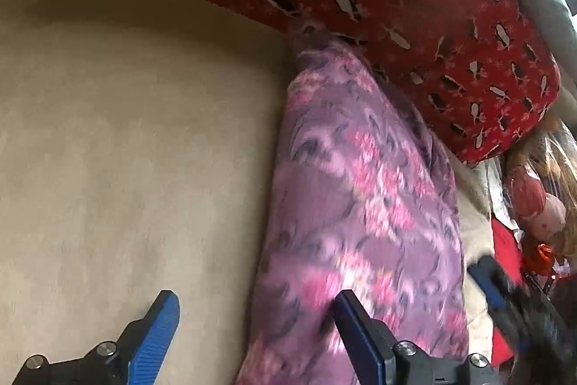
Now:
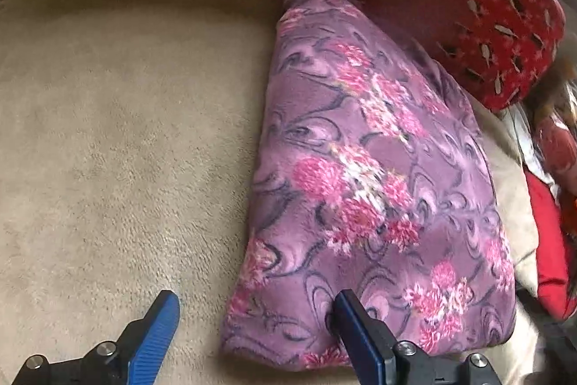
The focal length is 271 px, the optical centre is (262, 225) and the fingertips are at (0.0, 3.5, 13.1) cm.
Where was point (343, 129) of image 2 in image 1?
[346, 238]
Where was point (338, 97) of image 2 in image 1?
[348, 205]
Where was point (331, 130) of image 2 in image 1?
[337, 242]
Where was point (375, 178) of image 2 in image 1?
[367, 280]
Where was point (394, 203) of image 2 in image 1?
[381, 302]
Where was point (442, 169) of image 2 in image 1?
[423, 258]
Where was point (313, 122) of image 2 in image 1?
[325, 237]
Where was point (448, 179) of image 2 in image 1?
[426, 267]
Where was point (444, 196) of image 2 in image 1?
[421, 284]
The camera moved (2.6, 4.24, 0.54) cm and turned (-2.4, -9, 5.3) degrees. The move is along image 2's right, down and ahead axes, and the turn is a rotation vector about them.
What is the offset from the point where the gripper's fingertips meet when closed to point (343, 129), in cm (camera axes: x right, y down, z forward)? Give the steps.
Same point in image 1: (346, 238)
Lens distortion: too large to triangulate
Depth by eye ≈ 12.7 cm
Right of the camera ≈ 4.1 cm
Down from the camera ≈ -4.8 cm
From the fingertips = (right, down, depth) - fingertips = (4.1, -4.8, 12.7) - (0.0, 3.5, 13.1) = (4.1, -8.3, -0.4) cm
Between the fingers? no
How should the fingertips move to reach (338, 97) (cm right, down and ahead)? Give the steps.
Same point in image 1: (348, 205)
Lens distortion: too large to triangulate
Depth by eye ≈ 13.2 cm
Right of the camera ≈ 4.1 cm
Down from the camera ≈ -6.9 cm
From the fingertips = (right, down, depth) - fingertips = (4.1, -6.9, 13.2) - (0.0, 3.5, 13.1) = (4.1, -10.4, 0.1) cm
Between the fingers? no
